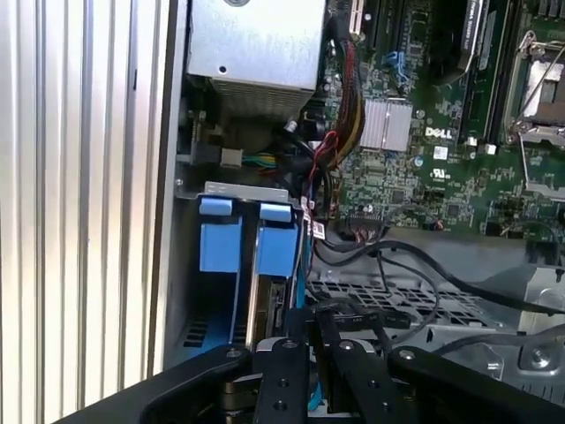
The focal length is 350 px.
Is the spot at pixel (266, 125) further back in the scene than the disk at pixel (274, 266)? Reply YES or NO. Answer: YES
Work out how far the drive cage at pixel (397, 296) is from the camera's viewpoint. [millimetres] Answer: approx. 322 millimetres
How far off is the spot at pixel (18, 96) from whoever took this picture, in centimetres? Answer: approx. 30.8 centimetres
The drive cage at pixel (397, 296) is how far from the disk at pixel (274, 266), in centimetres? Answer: approx. 17.8 centimetres
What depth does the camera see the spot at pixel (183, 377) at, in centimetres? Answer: approx. 8.8 centimetres
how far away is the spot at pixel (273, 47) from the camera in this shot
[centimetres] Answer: approx. 16.6 centimetres
